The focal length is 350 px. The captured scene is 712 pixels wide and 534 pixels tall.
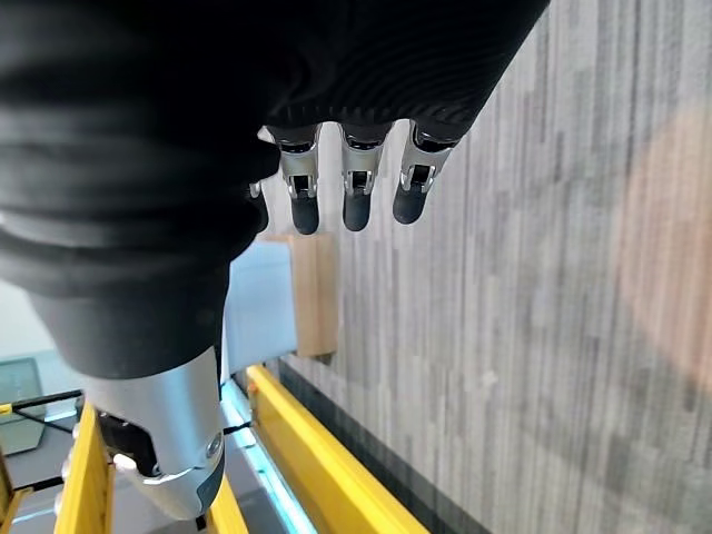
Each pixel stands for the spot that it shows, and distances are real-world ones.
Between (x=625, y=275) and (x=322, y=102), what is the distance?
0.56 meters

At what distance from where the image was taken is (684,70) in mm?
394

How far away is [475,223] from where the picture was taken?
64.7 cm

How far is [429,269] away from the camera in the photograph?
2.484 ft

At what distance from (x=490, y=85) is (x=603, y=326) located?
563 mm

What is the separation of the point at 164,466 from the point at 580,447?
2.251 ft

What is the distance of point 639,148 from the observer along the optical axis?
17.40 inches

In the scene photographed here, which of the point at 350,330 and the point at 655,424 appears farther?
the point at 350,330

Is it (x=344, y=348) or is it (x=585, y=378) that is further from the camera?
(x=344, y=348)

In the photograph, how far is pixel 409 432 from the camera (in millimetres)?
908

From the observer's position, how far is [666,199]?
1.408 feet

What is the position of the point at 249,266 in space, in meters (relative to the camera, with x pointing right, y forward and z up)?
(-0.242, 0.948, 0.047)

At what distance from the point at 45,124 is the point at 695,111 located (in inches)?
23.33

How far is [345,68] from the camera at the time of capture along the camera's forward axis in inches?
2.62

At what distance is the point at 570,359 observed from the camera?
0.56 metres

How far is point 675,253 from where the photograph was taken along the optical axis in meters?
0.43

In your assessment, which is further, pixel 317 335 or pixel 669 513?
pixel 317 335

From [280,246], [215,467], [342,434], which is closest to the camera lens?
[215,467]

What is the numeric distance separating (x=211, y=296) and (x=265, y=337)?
966mm

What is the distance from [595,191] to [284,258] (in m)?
0.73

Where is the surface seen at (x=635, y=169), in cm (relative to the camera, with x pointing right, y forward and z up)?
(37.9, 44.8, 14.6)

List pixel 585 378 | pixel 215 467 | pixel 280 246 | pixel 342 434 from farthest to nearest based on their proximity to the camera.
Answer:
1. pixel 342 434
2. pixel 280 246
3. pixel 585 378
4. pixel 215 467

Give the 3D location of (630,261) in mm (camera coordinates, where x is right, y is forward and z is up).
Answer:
(389, 471, 29)
